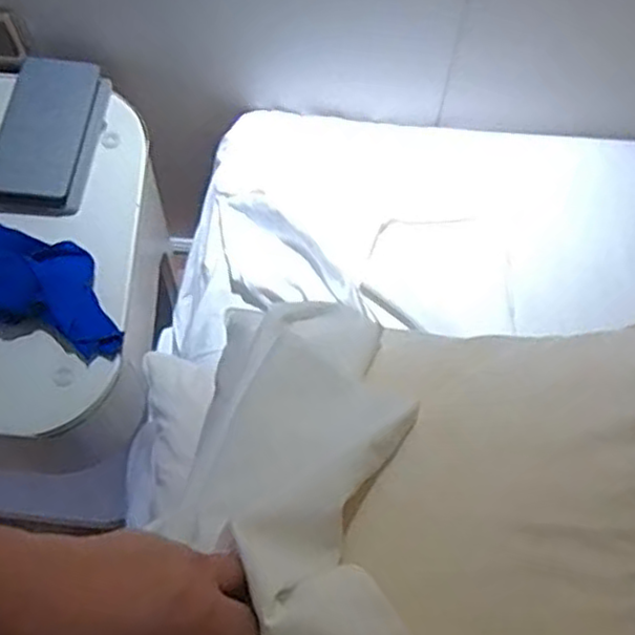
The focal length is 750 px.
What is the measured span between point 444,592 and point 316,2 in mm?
929

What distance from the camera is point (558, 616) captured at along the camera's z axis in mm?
476

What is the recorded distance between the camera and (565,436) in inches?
20.29

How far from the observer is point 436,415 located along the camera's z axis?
54.0 cm

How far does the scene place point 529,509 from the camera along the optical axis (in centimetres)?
48.8

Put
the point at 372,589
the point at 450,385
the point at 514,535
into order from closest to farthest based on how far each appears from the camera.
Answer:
the point at 372,589 → the point at 514,535 → the point at 450,385

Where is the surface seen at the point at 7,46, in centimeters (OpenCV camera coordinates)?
(-47.1, -41.2, 110.6)

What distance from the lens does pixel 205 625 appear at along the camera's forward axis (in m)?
0.375

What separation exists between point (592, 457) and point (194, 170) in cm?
103.1

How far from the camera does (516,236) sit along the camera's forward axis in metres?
1.059

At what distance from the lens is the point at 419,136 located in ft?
3.737

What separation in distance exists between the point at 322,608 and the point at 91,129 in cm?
81.8

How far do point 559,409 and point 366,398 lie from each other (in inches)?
5.19

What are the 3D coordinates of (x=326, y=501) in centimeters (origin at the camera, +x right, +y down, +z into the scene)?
(0.5, 10.9, 45.1)

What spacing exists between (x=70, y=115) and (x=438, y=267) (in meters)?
0.549

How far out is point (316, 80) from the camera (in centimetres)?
125.5

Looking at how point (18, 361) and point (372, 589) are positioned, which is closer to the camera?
point (372, 589)

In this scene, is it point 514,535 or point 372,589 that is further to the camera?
point 514,535

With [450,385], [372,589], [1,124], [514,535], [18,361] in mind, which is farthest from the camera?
[1,124]

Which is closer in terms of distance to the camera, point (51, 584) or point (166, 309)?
point (51, 584)

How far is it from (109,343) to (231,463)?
452 mm

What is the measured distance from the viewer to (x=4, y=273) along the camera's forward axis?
86.6cm

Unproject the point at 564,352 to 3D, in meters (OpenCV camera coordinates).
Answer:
(0.182, 0.025, 0.569)
